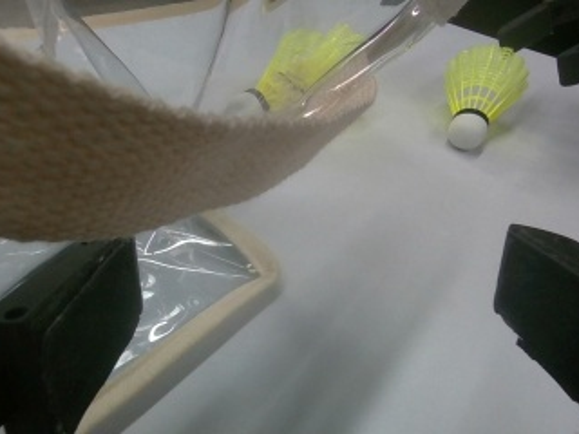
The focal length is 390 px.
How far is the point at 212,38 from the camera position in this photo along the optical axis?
401 millimetres

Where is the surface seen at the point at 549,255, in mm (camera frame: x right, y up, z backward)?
(50, -8, -77)

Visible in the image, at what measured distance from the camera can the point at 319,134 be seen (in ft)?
0.266

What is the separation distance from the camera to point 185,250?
0.187 meters

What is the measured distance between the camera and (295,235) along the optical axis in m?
0.214

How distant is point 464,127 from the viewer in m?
0.296

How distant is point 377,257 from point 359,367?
65 mm

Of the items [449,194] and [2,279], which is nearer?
[2,279]

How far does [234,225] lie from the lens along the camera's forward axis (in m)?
0.211

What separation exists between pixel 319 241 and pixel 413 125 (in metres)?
0.160

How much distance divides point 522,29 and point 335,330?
0.971ft

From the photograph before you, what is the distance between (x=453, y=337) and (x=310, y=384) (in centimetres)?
7.3

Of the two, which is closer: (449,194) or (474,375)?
(474,375)

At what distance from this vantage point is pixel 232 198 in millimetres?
77

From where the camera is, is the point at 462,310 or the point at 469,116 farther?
the point at 469,116

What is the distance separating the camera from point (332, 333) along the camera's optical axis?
0.174 meters

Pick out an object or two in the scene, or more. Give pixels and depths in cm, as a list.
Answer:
- beige strap (102,154): 4.8 cm

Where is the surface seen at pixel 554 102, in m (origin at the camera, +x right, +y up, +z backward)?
(0.264, 0.115, -0.396)
